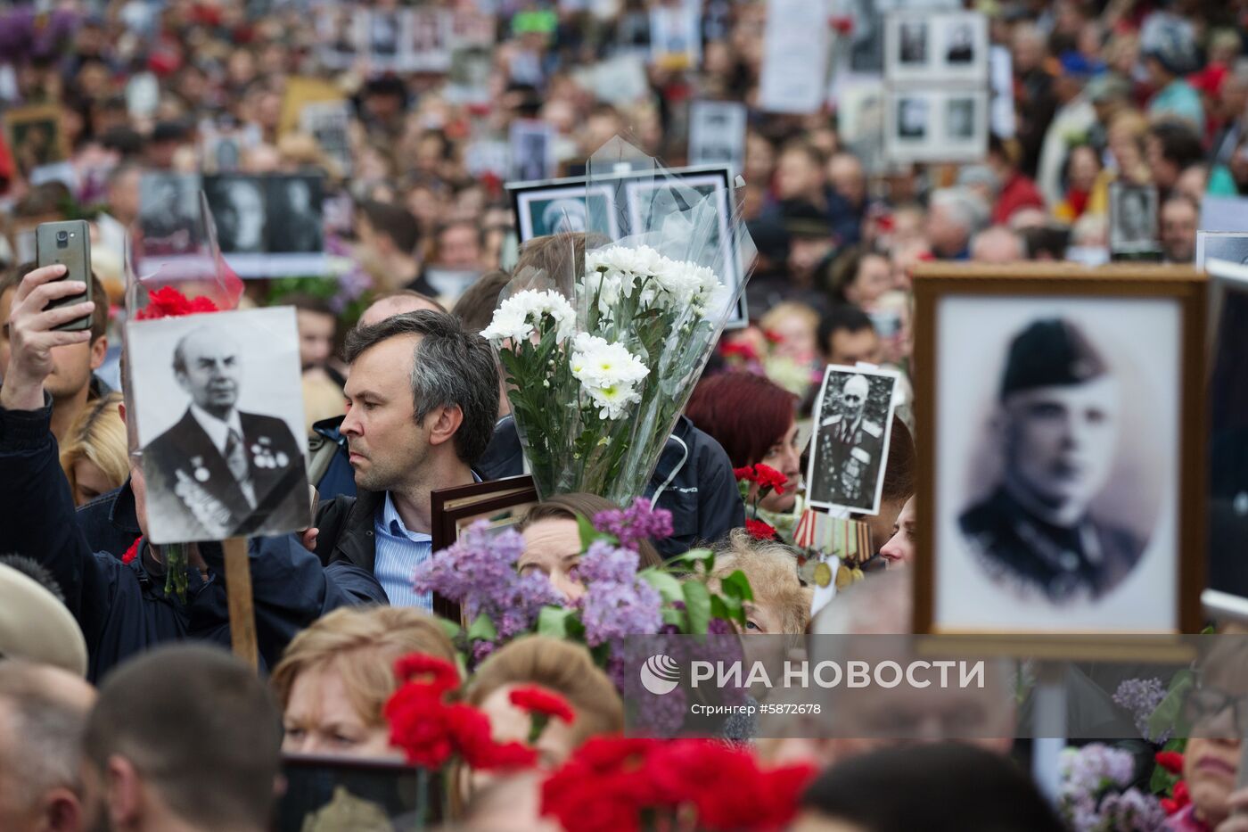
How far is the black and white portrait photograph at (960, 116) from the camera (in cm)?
2289.1
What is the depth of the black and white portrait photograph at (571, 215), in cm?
1241.4
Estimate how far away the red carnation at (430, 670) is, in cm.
570.3
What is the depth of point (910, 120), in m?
23.078
